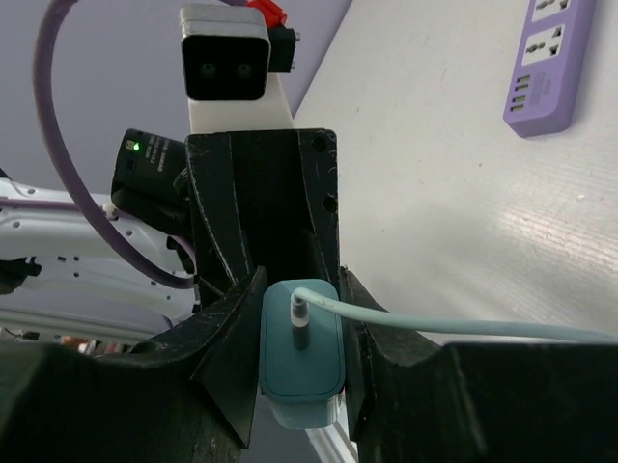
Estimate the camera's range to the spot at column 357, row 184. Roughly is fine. 22 in.
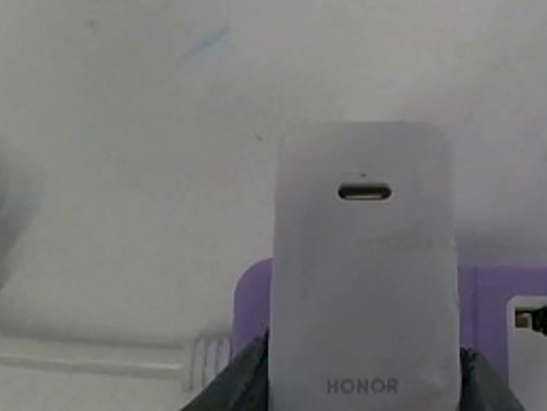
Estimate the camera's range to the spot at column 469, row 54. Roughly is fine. 9 in.
